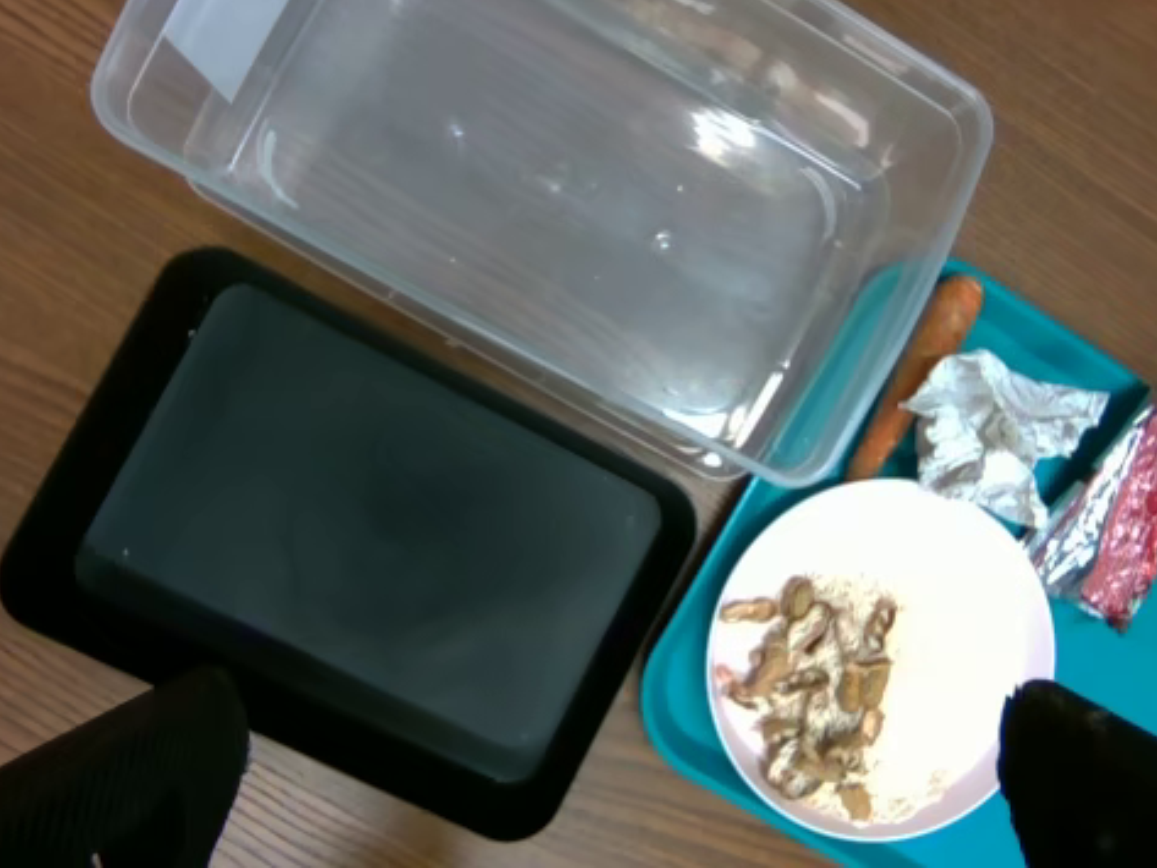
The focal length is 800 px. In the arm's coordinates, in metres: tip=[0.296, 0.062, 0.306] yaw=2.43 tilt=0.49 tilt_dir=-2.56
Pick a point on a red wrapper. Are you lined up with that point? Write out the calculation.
Red wrapper: pixel (1099, 548)
Where the gripper would land: (535, 505)
Gap right in the image ≈ 0.288 m
Gap up in the image ≈ -0.021 m
Image right, in the arm's axes = (cos(yaw), sin(yaw)) = (cos(2.43), sin(2.43)) = (-0.757, 0.653)
Image up, in the arm's axes = (-sin(yaw), cos(yaw)) = (-0.653, -0.757)
Move = gap right × image right + gap up × image up = 0.288 × (-0.757, 0.653) + (-0.021) × (-0.653, -0.757) = (-0.204, 0.204) m
New position = tip + move = (0.296, 0.062) + (-0.204, 0.204) = (0.092, 0.266) m
Distance to move = √((-0.204)² + 0.204²) = 0.288 m
Lined up (within 0.02 m)? 0.288 ≥ 0.02, so no
